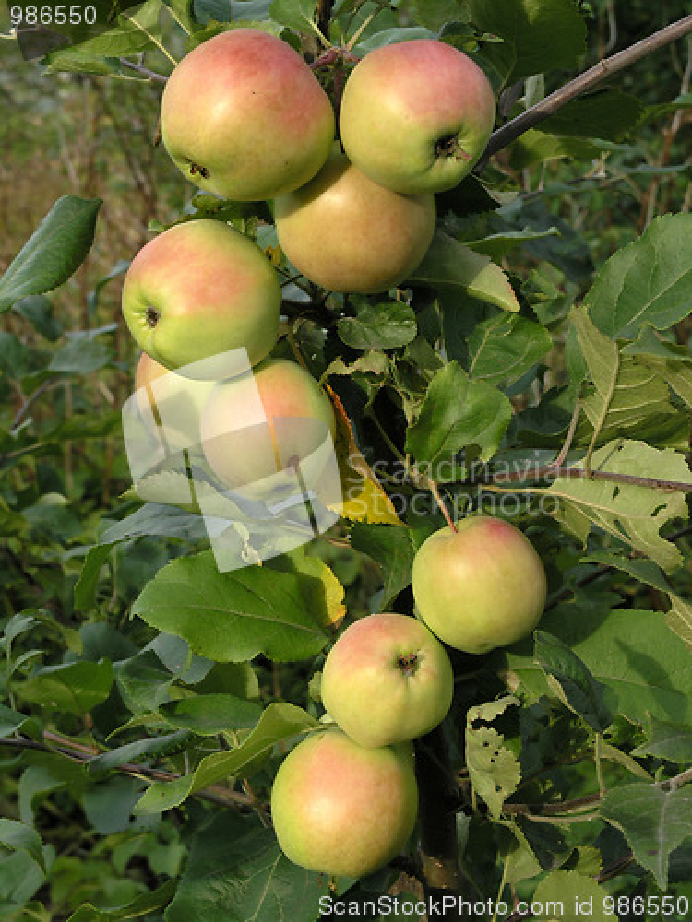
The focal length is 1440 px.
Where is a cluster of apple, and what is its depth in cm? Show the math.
Location: (233, 308)
Edges: (285, 43), (388, 854)
Apparent size = sqrt((388 - 285)^2 + (854 - 43)^2) = 818 px
True size: about 33.5 cm
Depth = focal length * true size / apparent size = 1440 * 33.5 / 818 = 59.0 cm
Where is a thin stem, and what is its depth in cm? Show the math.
Location: (569, 436)
Edges: (558, 467), (580, 401)
Apparent size = sqrt((580 - 558)^2 + (467 - 401)^2) = 70 px
True size: about 3.0 cm
Depth = focal length * true size / apparent size = 1440 * 3.0 / 70 = 61.7 cm
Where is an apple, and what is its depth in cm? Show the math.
Location: (246, 117)
Edges: (179, 63), (314, 174)
Apparent size = sqrt((314 - 179)^2 + (174 - 63)^2) = 175 px
True size: about 6.8 cm
Depth = focal length * true size / apparent size = 1440 * 6.8 / 175 = 56.0 cm
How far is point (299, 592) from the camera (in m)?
0.667
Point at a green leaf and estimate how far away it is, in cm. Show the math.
Location: (233, 611)
Edges: (141, 592), (323, 631)
Apparent size = sqrt((323 - 141)^2 + (631 - 592)^2) = 186 px
True size: about 8.3 cm
Depth = focal length * true size / apparent size = 1440 * 8.3 / 186 = 64.3 cm
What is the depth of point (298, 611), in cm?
65.9
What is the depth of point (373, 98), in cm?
55.6
